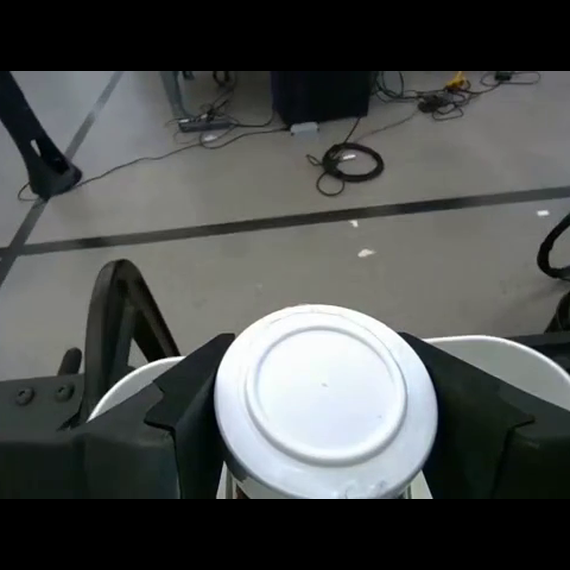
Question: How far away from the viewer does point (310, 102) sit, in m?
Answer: 2.13 meters

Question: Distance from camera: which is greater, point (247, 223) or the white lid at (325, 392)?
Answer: Point (247, 223)

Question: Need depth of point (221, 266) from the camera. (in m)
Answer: 1.48 meters

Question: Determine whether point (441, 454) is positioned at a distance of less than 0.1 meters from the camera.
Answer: Yes

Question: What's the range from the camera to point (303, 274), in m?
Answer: 1.42 meters

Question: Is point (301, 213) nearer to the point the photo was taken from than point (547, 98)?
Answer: Yes

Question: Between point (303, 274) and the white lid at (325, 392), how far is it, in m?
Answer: 1.34 meters

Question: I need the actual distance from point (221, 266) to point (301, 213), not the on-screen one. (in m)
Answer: 0.43 meters

